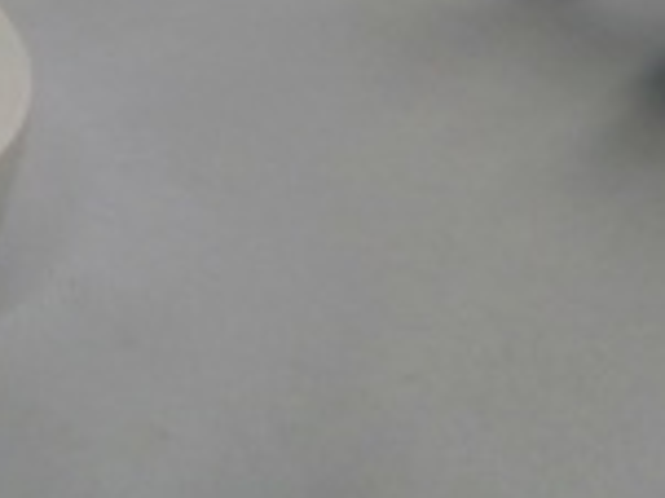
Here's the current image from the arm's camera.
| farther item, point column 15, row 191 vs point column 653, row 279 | Point column 653, row 279. |
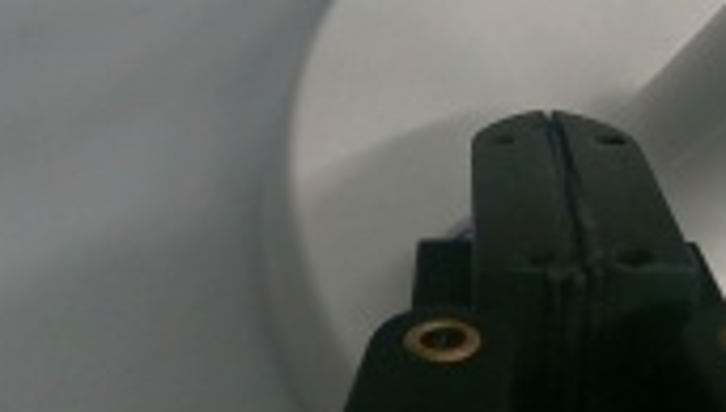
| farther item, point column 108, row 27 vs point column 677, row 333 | Point column 108, row 27. |
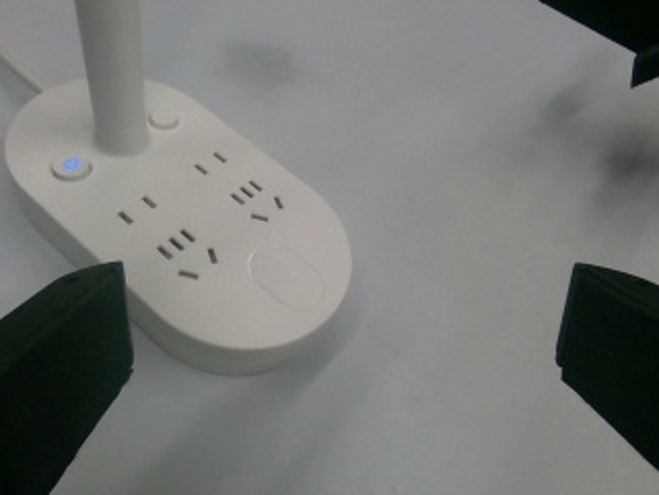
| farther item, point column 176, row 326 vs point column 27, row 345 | Point column 176, row 326. |
